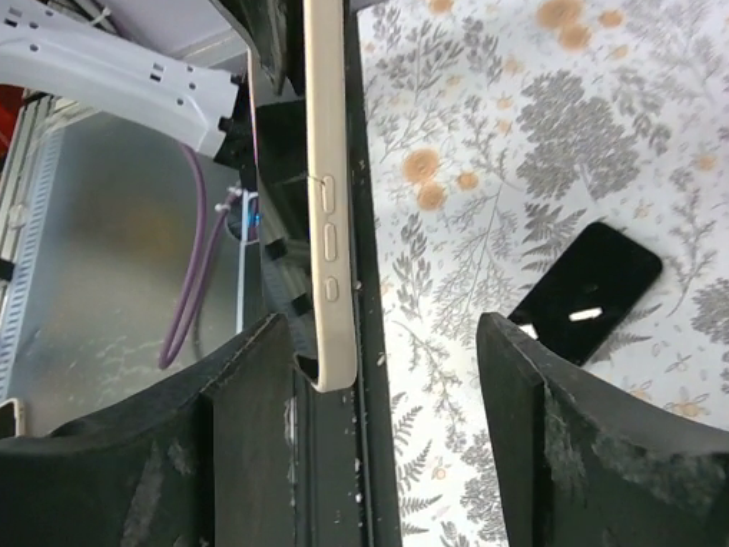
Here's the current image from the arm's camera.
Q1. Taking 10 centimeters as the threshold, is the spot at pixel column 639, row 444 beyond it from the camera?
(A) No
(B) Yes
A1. (A)

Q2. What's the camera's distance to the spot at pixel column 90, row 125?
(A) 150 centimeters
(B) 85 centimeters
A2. (B)

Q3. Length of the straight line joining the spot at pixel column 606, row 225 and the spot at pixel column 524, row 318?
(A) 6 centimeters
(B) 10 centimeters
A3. (B)

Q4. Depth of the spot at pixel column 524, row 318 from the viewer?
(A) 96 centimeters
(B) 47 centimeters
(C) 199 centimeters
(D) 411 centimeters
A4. (B)

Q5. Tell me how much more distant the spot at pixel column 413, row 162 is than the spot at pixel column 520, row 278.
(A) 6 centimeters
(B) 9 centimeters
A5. (B)

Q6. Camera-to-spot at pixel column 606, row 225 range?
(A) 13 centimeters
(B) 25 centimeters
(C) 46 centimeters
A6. (C)

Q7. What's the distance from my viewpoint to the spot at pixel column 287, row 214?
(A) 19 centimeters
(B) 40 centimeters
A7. (A)

